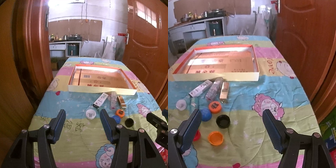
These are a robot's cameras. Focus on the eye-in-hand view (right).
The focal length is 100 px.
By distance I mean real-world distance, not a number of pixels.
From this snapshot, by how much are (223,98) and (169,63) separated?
2.21 metres

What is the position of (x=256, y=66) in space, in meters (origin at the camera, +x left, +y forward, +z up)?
(-0.016, 0.340, 0.058)

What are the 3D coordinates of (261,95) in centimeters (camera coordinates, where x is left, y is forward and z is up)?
(-2.8, 27.2, -3.0)

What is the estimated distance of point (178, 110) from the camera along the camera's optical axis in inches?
8.09

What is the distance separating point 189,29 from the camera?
1387mm

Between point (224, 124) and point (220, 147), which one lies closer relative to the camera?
point (220, 147)

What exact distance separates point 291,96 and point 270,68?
0.471ft

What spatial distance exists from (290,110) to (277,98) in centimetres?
5.0

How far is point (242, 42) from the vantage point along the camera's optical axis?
0.57 metres

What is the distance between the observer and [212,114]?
215mm

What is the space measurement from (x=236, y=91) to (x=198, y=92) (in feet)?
0.35

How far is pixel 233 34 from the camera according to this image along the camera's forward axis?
6.545 feet

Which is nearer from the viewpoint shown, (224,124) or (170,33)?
(224,124)

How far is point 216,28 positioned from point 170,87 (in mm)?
1716

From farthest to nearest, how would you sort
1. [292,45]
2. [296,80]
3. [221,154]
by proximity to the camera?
1. [292,45]
2. [296,80]
3. [221,154]

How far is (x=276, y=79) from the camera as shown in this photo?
1.075 ft

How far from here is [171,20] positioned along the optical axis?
1.50 meters

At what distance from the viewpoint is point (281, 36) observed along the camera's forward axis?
3.156ft

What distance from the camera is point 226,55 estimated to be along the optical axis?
1.378 feet

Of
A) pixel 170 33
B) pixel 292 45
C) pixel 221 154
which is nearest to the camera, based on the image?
pixel 221 154

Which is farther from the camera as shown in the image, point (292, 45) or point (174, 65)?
point (292, 45)

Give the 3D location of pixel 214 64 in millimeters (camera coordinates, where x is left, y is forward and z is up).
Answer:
(141, 361, 74)

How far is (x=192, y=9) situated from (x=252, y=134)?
8.305 ft
